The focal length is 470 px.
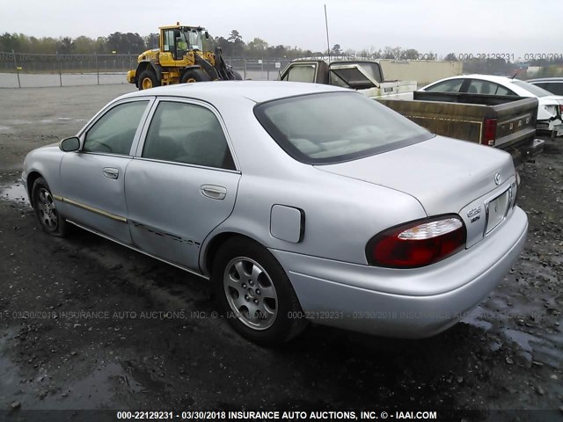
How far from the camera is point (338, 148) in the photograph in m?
2.88

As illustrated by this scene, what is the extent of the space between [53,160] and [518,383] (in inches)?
163

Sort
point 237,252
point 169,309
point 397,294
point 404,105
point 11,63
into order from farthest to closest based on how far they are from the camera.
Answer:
1. point 11,63
2. point 404,105
3. point 169,309
4. point 237,252
5. point 397,294

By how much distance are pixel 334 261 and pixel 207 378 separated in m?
1.03

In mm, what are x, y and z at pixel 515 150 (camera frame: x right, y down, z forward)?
(2925, -755, 5922)

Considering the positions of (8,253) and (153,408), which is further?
(8,253)

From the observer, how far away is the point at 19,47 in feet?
203

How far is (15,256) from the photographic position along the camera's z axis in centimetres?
438

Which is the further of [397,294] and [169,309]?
[169,309]

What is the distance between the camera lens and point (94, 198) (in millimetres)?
3945

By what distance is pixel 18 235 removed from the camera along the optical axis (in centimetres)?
490

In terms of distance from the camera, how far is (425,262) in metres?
2.30

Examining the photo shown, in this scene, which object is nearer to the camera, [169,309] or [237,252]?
[237,252]

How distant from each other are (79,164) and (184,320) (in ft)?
5.70

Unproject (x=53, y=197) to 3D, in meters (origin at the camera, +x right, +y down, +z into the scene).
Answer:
(-2.18, -0.13, 4.52)

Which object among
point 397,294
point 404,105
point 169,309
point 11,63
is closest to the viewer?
point 397,294

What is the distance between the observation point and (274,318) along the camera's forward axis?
280 cm

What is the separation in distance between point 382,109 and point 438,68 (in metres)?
33.7

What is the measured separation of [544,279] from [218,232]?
2.74m

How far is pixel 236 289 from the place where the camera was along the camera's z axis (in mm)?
3020

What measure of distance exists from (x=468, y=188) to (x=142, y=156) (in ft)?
7.42

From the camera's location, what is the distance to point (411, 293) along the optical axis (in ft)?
7.34

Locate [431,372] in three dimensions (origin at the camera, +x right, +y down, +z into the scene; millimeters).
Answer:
(863, 929, 2721)
